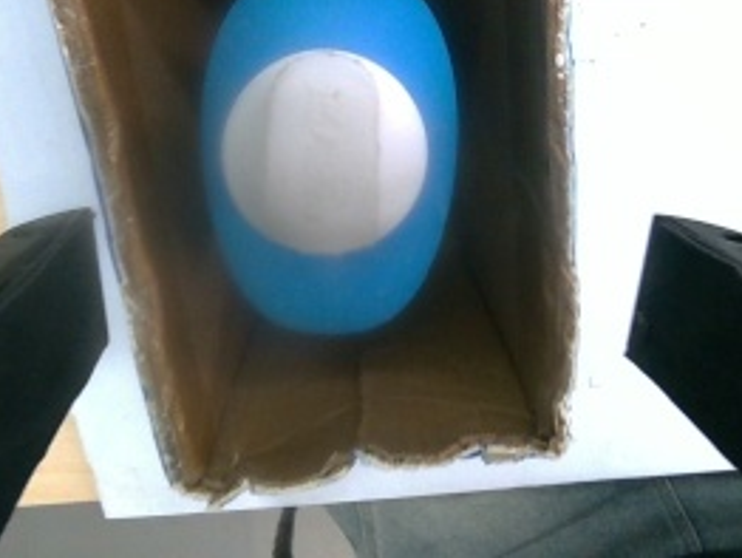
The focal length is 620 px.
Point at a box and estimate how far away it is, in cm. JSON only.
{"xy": [278, 403], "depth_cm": 17.7}
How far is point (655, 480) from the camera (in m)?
0.47
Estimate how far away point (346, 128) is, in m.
0.09
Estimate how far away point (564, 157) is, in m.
0.12
